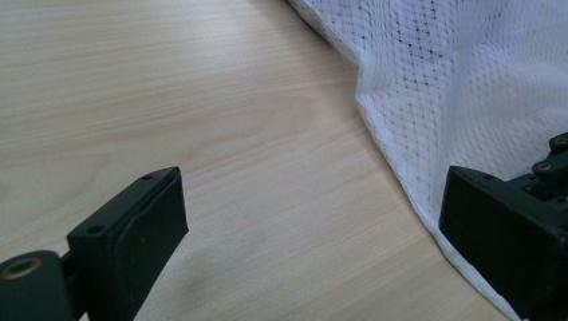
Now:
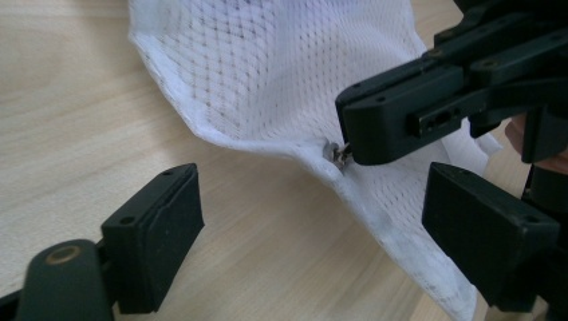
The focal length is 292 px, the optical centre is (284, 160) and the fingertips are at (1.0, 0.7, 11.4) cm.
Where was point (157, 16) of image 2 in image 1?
[373, 81]
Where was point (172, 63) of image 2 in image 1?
[379, 115]
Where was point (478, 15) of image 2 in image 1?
out of view
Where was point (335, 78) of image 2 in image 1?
[508, 113]
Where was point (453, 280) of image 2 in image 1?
out of view
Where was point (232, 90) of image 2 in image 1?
[423, 135]
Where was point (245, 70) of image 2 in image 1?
[433, 113]
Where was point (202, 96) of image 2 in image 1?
[402, 140]
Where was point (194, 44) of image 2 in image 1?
[392, 98]
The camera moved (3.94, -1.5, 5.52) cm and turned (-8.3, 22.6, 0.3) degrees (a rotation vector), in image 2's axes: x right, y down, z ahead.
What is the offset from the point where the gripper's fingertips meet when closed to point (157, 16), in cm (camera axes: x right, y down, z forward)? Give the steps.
In image 1: (373, 81)
Lens distortion: small
With the camera's turn undone = (373, 81) rotated by (8.3, -22.6, -0.3) degrees = (256, 37)
Parallax in x = 256 - 157 = 99 px
Pixels from centre = 256 - 284 = -28 px
Depth = (focal length × move right - pixels from centre × move ahead) / parallax = (292 × 3.94 - (-28) × 5.52) / 99 = (1150.48 - (-154.56)) / 99 = 1305.04 / 99 = 13.2 cm
Right of the camera = (x - centre x) × depth / focal length = (157 - 284) × 13.2 / 292 = -5.7 cm
Down from the camera = (y - centre y) × depth / focal length = (16 - 160) × 13.2 / 292 = -6.5 cm
Offset = (right, down, depth) - fingertips = (-5.7, -6.5, 13.2) - (1.0, 0.7, 11.4) = (-6.7, -7.2, 1.8) cm
Between the fingers? no
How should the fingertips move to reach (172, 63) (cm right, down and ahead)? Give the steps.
In image 1: (379, 115)
Lens distortion: small
With the camera's turn undone = (379, 115) rotated by (8.3, -22.6, -0.3) degrees = (261, 73)
Parallax in x = 261 - 172 = 89 px
Pixels from centre = 261 - 284 = -23 px
Depth = (focal length × move right - pixels from centre × move ahead) / parallax = (292 × 3.94 - (-23) × 5.52) / 89 = (1150.48 - (-126.96)) / 89 = 1277.44 / 89 = 14.4 cm
Right of the camera = (x - centre x) × depth / focal length = (172 - 284) × 14.4 / 292 = -5.5 cm
Down from the camera = (y - centre y) × depth / focal length = (63 - 160) × 14.4 / 292 = -4.8 cm
Offset = (right, down, depth) - fingertips = (-5.5, -4.8, 14.4) - (1.0, 0.7, 11.4) = (-6.5, -5.5, 3.0) cm
Between the fingers? no
